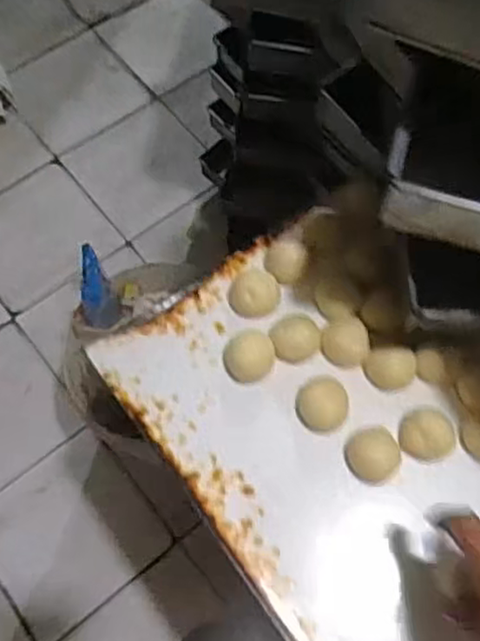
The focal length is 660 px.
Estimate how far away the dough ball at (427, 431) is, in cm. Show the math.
Opposite edges: (397, 434), (455, 434)
Real size ≈ 5.1 cm
Apparent size = 455 − 397 = 58 px
Depth = focal length × real size / apparent size = 660 × 5.1 / 58 = 58.0 cm
